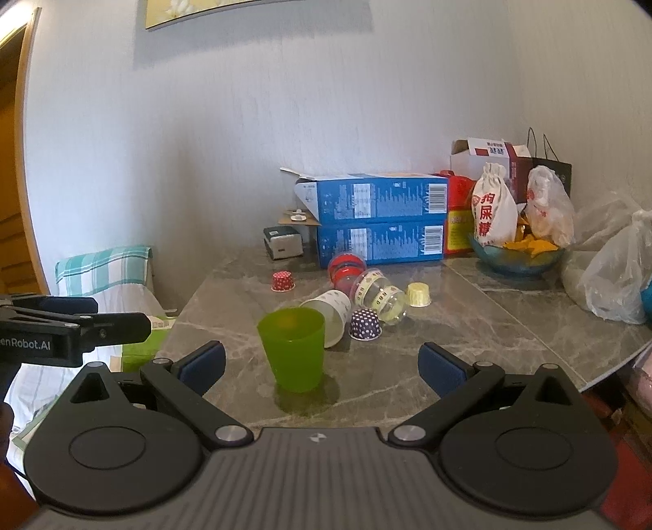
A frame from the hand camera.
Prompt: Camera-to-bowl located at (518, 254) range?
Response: around 51.0cm

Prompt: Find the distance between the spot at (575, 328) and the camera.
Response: around 35.9cm

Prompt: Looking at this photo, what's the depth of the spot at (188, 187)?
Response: around 86.5cm

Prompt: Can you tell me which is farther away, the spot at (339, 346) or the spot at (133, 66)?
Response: the spot at (133, 66)

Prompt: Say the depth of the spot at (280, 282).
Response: around 60.8cm

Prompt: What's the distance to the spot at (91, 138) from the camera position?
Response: around 76.2cm

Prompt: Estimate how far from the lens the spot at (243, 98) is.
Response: around 78.7cm

